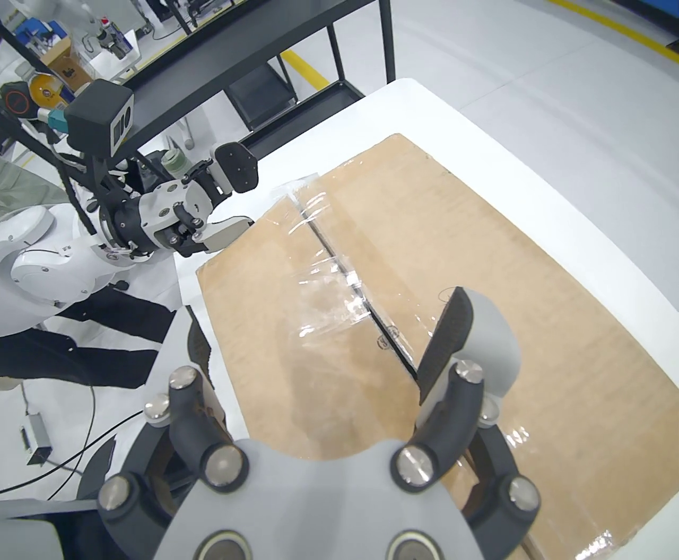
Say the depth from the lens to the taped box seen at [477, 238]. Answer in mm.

Around 184 mm.

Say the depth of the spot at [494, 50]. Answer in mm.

Around 1352 mm.

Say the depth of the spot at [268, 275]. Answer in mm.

Around 217 mm.

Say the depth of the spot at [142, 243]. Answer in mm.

Around 262 mm.

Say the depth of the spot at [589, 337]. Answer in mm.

Around 143 mm.

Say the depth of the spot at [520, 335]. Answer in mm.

Around 154 mm.

